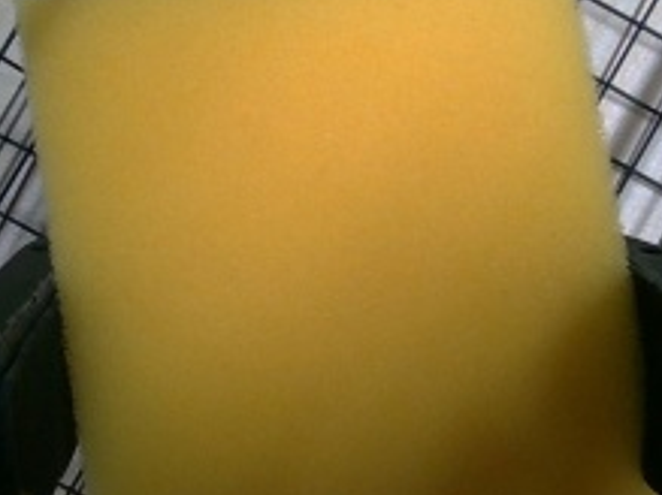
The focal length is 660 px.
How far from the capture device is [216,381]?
7.4 cm

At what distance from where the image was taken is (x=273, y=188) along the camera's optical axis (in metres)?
0.074

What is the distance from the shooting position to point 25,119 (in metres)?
0.119

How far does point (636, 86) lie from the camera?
0.133 meters

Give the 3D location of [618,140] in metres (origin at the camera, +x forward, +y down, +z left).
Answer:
(0.132, -0.021, -0.056)

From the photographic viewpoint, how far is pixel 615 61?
0.433 ft

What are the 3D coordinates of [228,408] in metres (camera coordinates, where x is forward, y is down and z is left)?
(0.074, 0.018, 0.012)

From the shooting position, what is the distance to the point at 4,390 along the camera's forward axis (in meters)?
0.063

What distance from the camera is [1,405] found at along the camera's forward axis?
0.063m

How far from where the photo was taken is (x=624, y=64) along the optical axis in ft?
0.434

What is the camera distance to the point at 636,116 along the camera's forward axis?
133 millimetres

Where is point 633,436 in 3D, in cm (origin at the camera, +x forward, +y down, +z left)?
(8.4, 2.3, -3.7)
